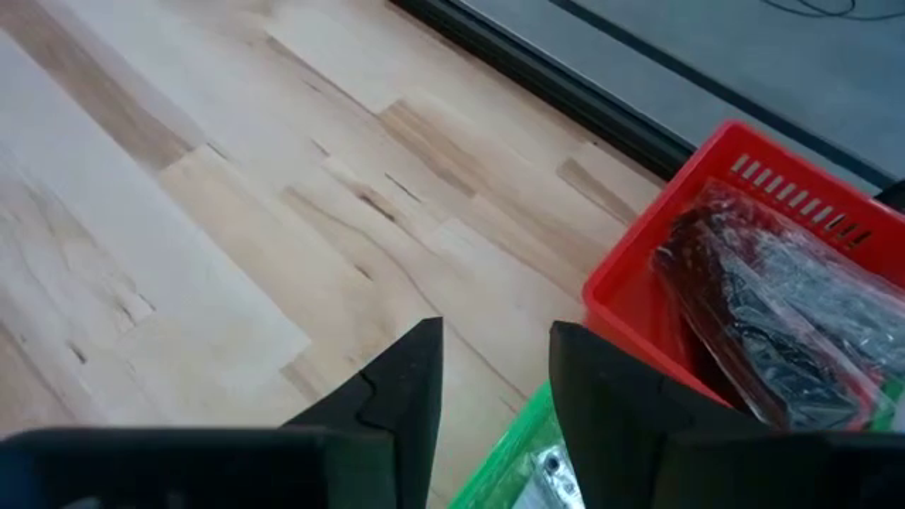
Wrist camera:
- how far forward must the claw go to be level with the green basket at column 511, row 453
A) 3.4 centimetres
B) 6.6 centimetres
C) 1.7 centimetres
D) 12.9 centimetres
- A) 3.4 centimetres
